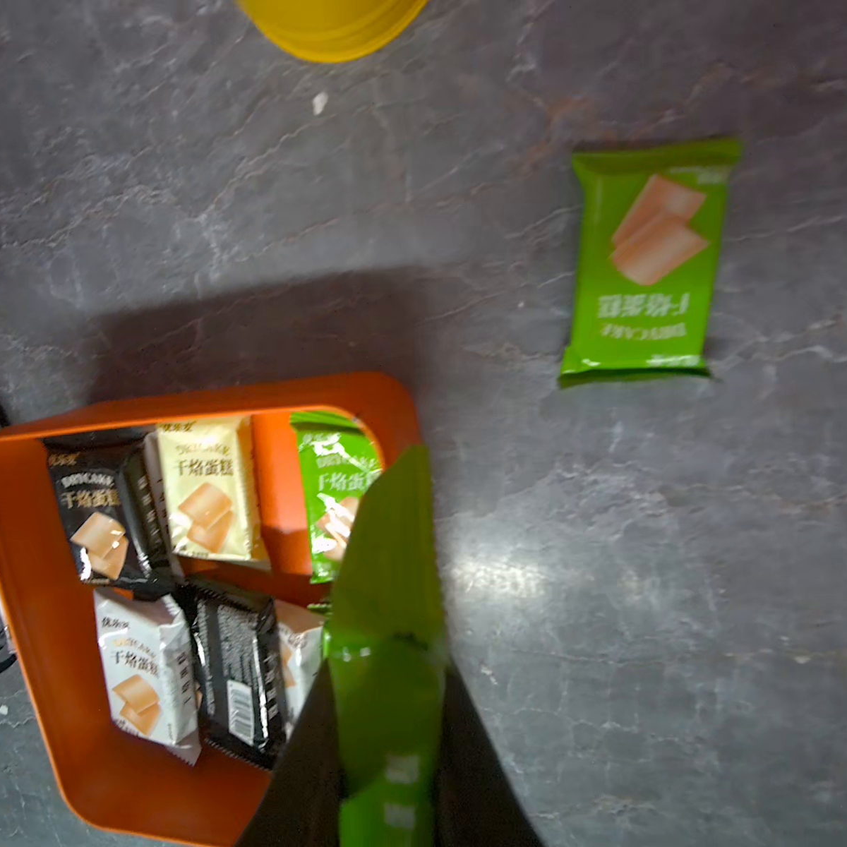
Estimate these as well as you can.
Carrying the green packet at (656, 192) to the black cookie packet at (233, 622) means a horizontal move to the left in the frame.
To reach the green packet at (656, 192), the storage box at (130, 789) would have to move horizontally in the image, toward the right.
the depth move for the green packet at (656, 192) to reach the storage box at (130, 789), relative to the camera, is farther
